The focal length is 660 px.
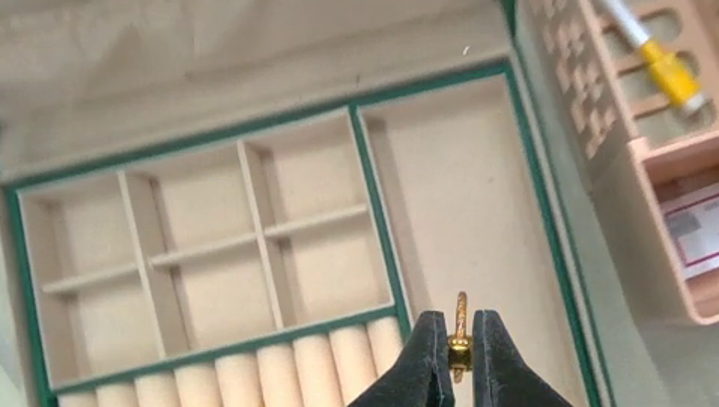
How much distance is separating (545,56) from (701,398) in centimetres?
17.9

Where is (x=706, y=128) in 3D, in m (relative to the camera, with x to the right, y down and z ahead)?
(0.166, -0.037, 0.295)

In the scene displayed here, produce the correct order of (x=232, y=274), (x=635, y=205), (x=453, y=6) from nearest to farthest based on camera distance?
(x=635, y=205) → (x=453, y=6) → (x=232, y=274)

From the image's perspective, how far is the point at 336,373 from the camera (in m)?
0.260

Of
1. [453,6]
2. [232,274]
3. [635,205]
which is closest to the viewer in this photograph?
[635,205]

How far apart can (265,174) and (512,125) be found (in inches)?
4.25

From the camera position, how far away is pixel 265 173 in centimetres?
29.4

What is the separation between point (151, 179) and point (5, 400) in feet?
0.462

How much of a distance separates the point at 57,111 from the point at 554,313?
220 mm

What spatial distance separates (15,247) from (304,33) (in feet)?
0.483

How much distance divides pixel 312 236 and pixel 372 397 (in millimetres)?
195

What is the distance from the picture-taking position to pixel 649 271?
0.240 meters

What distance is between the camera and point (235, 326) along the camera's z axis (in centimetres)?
28.4

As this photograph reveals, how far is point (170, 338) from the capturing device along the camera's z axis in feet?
0.909

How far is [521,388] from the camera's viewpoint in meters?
0.092

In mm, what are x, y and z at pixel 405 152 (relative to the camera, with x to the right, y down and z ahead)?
(21, -22, 285)

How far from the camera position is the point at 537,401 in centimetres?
8.6

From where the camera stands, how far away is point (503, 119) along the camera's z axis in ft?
0.906

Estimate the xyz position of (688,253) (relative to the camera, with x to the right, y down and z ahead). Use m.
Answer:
(0.148, 0.022, 0.274)

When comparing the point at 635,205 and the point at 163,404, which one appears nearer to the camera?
the point at 635,205

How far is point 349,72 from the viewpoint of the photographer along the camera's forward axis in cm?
27.7

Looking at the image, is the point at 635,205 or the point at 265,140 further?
the point at 265,140
